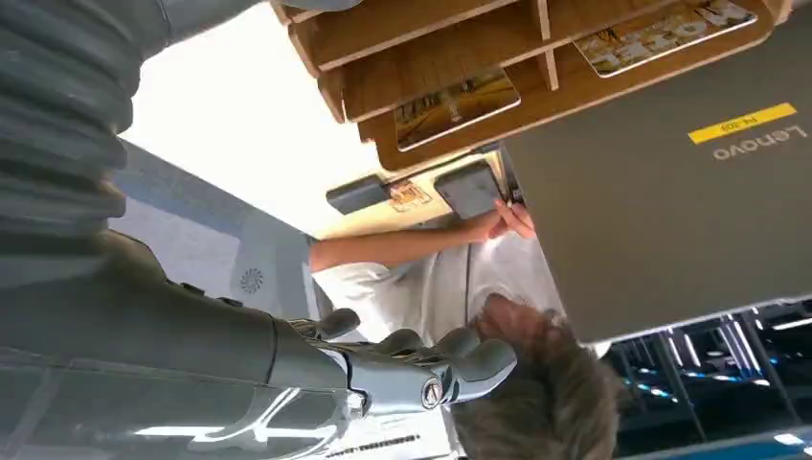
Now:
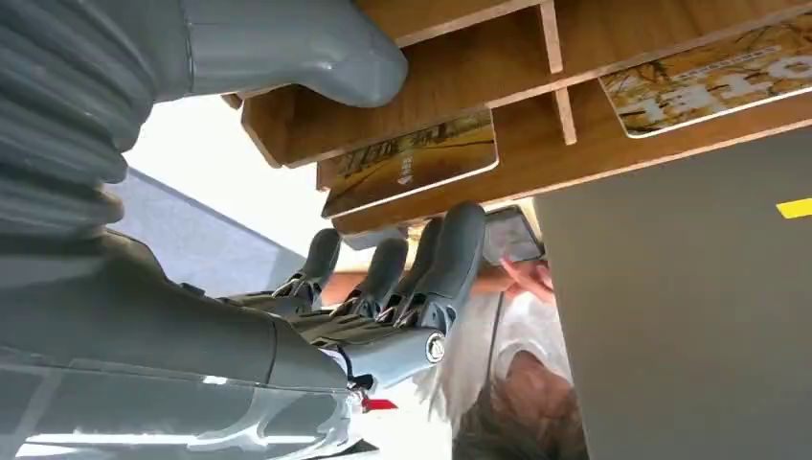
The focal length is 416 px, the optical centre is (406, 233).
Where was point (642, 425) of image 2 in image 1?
[609, 304]
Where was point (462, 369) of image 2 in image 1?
[444, 314]
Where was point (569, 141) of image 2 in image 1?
[553, 87]
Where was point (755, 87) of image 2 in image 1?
[669, 42]
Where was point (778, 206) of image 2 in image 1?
[689, 134]
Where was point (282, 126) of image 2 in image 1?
[341, 91]
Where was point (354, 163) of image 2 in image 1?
[406, 113]
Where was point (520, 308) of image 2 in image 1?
[486, 256]
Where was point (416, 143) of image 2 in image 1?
[453, 95]
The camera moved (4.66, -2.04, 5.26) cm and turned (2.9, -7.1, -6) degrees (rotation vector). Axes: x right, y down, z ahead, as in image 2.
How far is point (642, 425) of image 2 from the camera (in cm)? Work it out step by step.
In image 1: (609, 304)
Lens distortion: small
Without the rotation = (609, 304) rotated by (-2.9, 7.1, 6) degrees = (669, 357)
Parallax in y = 357 − 425 = -68 px
Pixels from centre = 357 − 233 = 124 px
Depth = (focal length × move down − pixels from centre × move ahead) / parallax = (416 × (-2.04) − 124 × 5.26) / (-68) = (-848.64 − 652.24) / (-68) = -1500.88 / (-68) = 22.1 cm
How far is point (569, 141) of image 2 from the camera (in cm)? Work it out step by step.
In image 1: (553, 87)
Lens distortion: small
Without the rotation = (553, 87) rotated by (-2.9, 7.1, 6) degrees = (625, 122)
Parallax in x = 625 − 569 = 56 px
Pixels from centre = 625 − 406 = 219 px
Depth = (focal length × move right − pixels from centre × move ahead) / parallax = (416 × 4.66 − 219 × 5.26) / 56 = (1938.56 − 1151.94) / 56 = 786.62 / 56 = 14.0 cm
